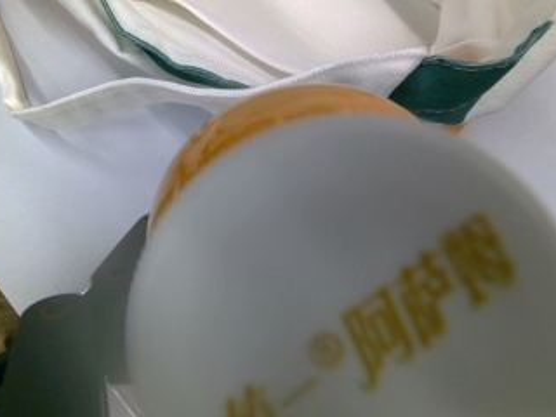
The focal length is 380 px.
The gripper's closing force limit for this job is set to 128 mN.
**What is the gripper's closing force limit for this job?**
The closing force limit is 128 mN.

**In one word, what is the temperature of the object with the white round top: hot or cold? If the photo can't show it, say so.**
Unknown

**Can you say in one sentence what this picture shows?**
A blurry close-up shows a round white top with gold Chinese characters on an orange-brown container, with a cream fabric item with green trim behind it and a dark gripper part at the left.

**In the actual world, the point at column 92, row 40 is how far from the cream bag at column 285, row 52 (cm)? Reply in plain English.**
From the point at column 92, row 40 to the cream bag at column 285, row 52 it is 13.0 centimeters.

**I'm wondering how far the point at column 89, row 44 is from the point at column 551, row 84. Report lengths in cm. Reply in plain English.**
The 3D distance between the point at column 551, row 84 and the point at column 89, row 44 comes to 29.5 centimeters.

